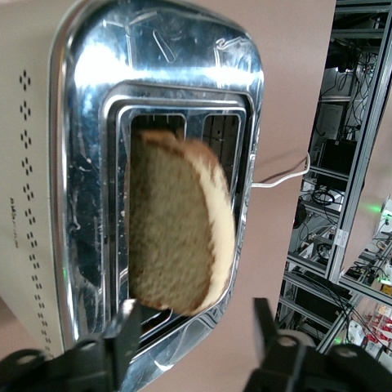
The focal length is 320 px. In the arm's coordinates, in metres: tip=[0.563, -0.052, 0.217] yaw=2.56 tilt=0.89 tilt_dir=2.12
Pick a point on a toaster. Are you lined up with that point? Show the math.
Toaster: pixel (77, 163)
Where the gripper would land, going straight down: (168, 293)
Gap right in the picture ~ -0.027 m
Gap up in the picture ~ 0.079 m
Picture right, in the arm's axes = (cos(yaw), sin(yaw)) = (cos(2.56), sin(2.56)) = (-0.836, 0.549)
Picture up, in the arm's axes = (-sin(yaw), cos(yaw)) = (-0.549, -0.836)
Move = gap right * picture right + gap up * picture up = -0.027 * (-0.836, 0.549) + 0.079 * (-0.549, -0.836) = (-0.021, -0.081) m
Target = tip + move = (0.563, -0.052) + (-0.021, -0.081) = (0.542, -0.133) m
Length of the move = sqrt((-0.021)**2 + (-0.081)**2) = 0.084 m
Lined up (within 0.02 m)? 0.084 >= 0.02, so no
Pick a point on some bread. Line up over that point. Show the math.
Bread: pixel (179, 225)
Where the gripper would land, going straight down: (168, 293)
Gap right in the picture ~ 0.010 m
Gap up in the picture ~ 0.040 m
Picture right, in the arm's axes = (cos(yaw), sin(yaw)) = (cos(2.56), sin(2.56)) = (-0.836, 0.549)
Picture up, in the arm's axes = (-sin(yaw), cos(yaw)) = (-0.549, -0.836)
Move = gap right * picture right + gap up * picture up = 0.010 * (-0.836, 0.549) + 0.040 * (-0.549, -0.836) = (-0.030, -0.028) m
Target = tip + move = (0.563, -0.052) + (-0.030, -0.028) = (0.533, -0.080) m
Length of the move = sqrt((-0.030)**2 + (-0.028)**2) = 0.041 m
Lined up before the move (within 0.02 m)? 0.041 >= 0.02, so no
